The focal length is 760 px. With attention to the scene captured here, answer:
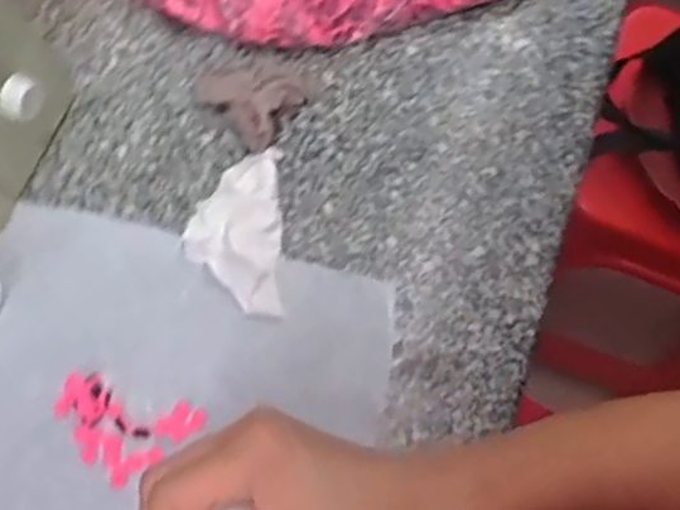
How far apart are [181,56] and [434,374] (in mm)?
287

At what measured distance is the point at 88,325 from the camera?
1.580ft

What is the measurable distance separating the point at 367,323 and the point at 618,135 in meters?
0.45

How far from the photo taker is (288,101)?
0.51 meters

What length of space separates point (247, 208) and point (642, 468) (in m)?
0.28

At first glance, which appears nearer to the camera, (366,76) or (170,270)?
(170,270)

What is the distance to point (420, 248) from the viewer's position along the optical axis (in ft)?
1.64

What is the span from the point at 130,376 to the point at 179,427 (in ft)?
0.15

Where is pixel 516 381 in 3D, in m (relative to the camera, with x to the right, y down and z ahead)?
(0.111, 0.080, 0.473)

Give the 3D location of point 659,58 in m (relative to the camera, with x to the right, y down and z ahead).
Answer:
(0.319, -0.196, 0.750)

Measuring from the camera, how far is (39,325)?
1.613 ft

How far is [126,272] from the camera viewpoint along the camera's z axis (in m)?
0.49

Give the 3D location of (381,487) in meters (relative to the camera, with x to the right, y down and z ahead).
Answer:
(0.016, 0.090, 0.293)

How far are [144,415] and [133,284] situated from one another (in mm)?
83

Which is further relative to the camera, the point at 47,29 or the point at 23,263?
the point at 47,29

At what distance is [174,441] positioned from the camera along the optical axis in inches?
18.10

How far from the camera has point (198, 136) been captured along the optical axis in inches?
20.69

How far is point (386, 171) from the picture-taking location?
20.38 inches

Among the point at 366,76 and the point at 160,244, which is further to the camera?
the point at 366,76

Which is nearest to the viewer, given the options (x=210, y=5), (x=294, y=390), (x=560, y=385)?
(x=294, y=390)

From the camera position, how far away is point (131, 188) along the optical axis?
1.691 ft

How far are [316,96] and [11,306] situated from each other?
246 millimetres

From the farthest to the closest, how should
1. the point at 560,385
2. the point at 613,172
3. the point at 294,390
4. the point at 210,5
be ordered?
the point at 560,385 → the point at 613,172 → the point at 210,5 → the point at 294,390
